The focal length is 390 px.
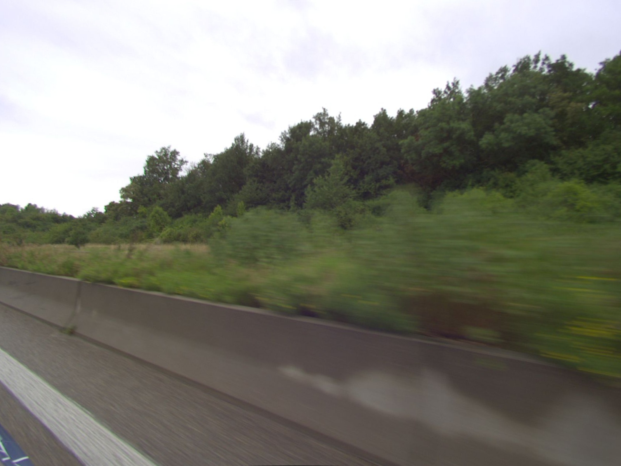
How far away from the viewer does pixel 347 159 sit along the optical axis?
48.2 metres

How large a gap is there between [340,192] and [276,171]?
19.2 meters

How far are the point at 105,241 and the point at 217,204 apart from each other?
22.6m

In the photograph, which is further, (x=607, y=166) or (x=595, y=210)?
(x=607, y=166)

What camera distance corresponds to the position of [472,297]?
249 cm

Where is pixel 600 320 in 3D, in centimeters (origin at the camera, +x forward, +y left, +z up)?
(207, -150, -44)

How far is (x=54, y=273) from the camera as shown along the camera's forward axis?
23.9 feet

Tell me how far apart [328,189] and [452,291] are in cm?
3894

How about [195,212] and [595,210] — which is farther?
[195,212]

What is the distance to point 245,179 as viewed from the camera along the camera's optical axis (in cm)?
6915

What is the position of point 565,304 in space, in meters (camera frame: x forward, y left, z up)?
(2.15, -1.38, -0.38)

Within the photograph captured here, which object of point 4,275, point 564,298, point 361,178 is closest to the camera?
point 564,298

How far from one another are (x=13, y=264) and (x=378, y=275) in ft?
33.6

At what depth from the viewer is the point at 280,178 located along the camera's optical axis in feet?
185

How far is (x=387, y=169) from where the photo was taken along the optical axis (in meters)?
47.0

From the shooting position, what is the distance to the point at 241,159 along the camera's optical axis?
67382 mm

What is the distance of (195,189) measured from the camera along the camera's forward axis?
71.1 metres

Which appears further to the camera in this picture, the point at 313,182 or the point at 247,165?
the point at 247,165

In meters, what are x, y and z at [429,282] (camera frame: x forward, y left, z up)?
(2.86, -0.86, -0.35)

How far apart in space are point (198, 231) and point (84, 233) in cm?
2738

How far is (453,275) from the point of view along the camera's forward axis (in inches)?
99.0

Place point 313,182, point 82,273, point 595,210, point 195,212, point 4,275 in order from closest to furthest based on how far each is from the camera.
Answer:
point 82,273 < point 4,275 < point 595,210 < point 313,182 < point 195,212

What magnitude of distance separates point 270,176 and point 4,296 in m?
53.4
